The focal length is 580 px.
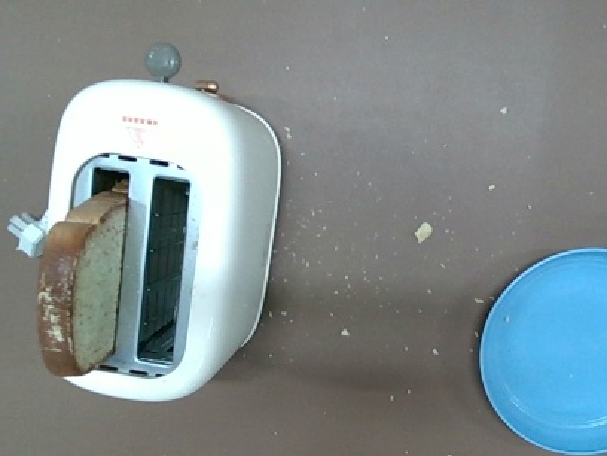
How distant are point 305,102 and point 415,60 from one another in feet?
0.347

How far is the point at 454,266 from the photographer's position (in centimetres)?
53.1

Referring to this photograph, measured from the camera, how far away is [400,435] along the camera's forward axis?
0.553m

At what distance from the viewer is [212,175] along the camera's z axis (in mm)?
389

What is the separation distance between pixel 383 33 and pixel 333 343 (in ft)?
0.948

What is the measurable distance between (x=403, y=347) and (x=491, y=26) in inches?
11.99

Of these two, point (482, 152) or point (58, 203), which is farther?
point (482, 152)

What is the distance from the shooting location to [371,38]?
52.2 centimetres

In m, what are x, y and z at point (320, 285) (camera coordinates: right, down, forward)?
(0.017, 0.055, 0.548)

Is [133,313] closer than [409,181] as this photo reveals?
Yes

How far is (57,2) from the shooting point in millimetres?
554

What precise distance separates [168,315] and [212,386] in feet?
0.465

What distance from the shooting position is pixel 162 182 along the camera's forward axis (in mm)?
411

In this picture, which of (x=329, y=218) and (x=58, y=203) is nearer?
(x=58, y=203)

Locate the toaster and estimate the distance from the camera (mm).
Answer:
[212,201], 391 mm

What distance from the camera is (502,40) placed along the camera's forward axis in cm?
50.8

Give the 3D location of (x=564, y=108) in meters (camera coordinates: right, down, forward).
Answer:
(0.235, -0.108, 0.506)

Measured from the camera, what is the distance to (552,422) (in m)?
0.526
